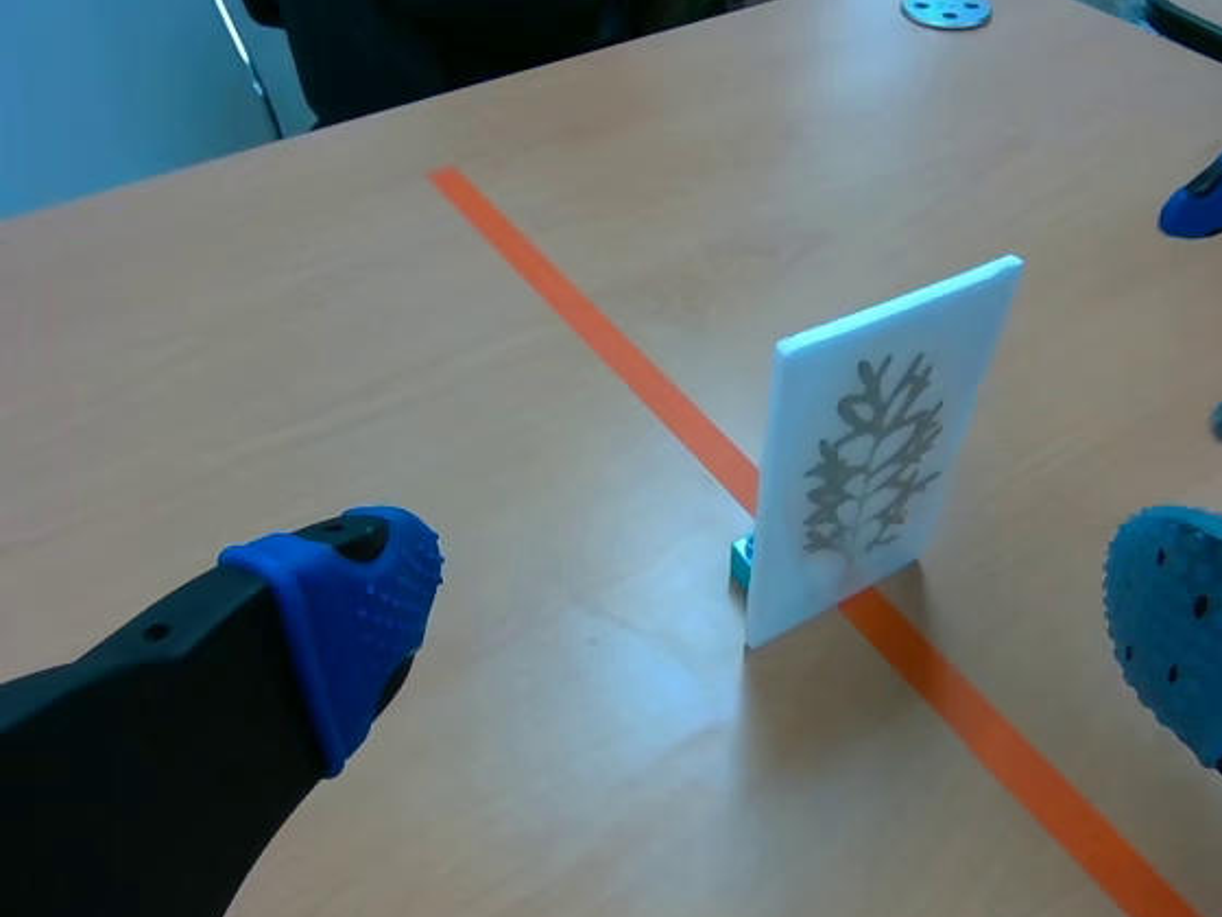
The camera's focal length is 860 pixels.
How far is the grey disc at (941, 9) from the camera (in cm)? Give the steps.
Physical size ≈ 7.8 cm
Opposite edges: (902, 9), (991, 9)
Size in the image = 991 - 902 = 89 px
Distance = focal length · physical size / size in the image = 860 · 7.8 / 89 = 75.4 cm
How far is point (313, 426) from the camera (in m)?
0.406
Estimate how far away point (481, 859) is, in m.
0.286
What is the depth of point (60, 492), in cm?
37.7
